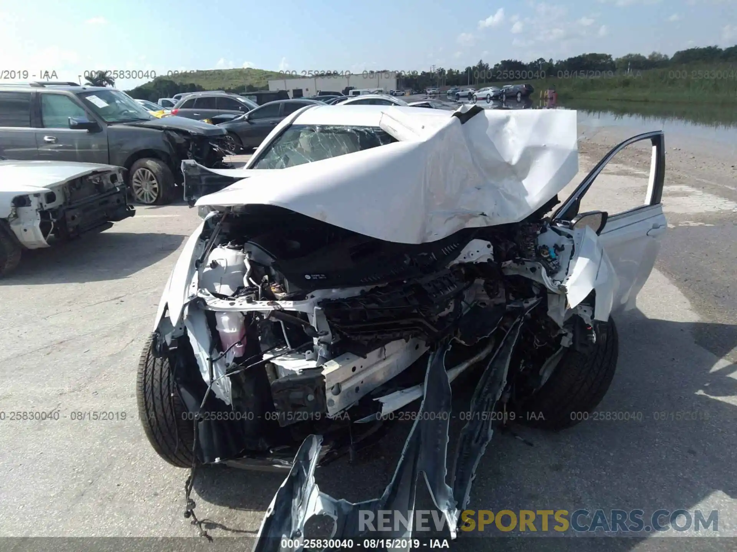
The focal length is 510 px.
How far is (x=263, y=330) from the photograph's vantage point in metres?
2.43

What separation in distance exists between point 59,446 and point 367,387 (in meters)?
2.02

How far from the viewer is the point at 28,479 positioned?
2.77 m

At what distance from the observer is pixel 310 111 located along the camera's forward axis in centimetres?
463

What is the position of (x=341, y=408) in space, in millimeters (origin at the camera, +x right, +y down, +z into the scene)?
(-118, 572, 2197)

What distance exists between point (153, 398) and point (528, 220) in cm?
238

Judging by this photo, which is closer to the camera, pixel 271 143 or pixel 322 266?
pixel 322 266

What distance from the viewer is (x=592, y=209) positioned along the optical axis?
8148 mm

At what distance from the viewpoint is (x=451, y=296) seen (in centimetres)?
246

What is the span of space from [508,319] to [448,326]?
1.74 feet

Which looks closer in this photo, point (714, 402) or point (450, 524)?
point (450, 524)

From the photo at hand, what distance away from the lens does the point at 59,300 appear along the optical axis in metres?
5.20

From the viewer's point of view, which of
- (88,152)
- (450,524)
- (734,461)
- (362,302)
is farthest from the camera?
(88,152)

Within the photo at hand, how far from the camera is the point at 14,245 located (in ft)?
19.2

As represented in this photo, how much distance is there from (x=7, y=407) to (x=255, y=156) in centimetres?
263

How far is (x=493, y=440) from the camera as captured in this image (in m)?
2.97

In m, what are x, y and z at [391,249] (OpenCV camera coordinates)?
(0.12, -0.14, 2.65)

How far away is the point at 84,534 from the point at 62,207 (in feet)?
15.3

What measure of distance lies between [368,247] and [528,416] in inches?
55.7

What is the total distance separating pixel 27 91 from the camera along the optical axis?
29.0 feet

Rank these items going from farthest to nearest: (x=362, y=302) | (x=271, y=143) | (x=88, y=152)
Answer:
(x=88, y=152)
(x=271, y=143)
(x=362, y=302)

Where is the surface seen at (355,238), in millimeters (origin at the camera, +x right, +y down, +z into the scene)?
(-68, -193, 2623)

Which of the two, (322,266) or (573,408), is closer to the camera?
(322,266)
